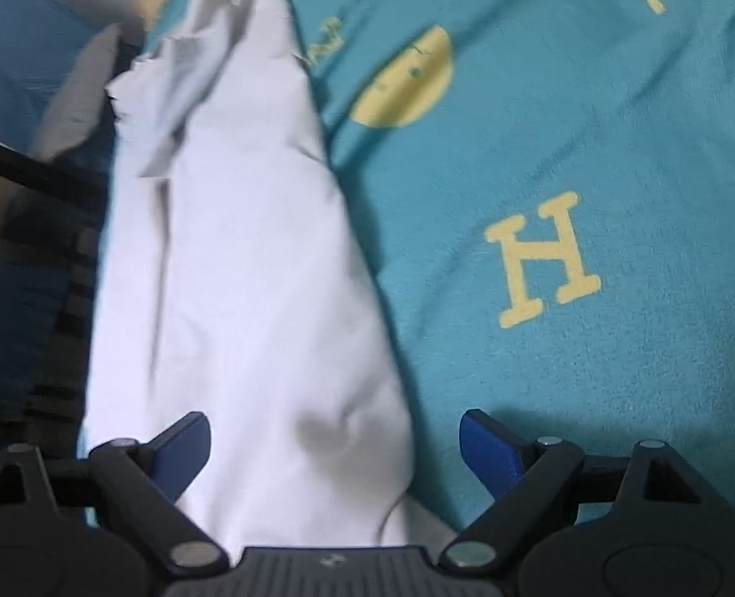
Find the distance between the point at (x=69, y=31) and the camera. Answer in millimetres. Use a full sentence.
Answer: The point at (x=69, y=31) lies at roughly 897 millimetres from the camera.
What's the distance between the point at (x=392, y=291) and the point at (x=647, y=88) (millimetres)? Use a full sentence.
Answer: The segment joining the point at (x=392, y=291) and the point at (x=647, y=88) has a length of 156 millimetres.
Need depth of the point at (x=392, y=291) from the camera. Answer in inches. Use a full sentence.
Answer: The z-distance from the camera to the point at (x=392, y=291) is 8.4 inches.
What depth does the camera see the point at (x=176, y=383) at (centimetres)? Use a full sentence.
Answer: Relative to the camera, the point at (x=176, y=383) sits at a depth of 27.2 centimetres.
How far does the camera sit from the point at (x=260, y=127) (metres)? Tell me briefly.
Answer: The depth of the point at (x=260, y=127) is 0.283 metres.
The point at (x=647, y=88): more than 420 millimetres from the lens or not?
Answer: nope
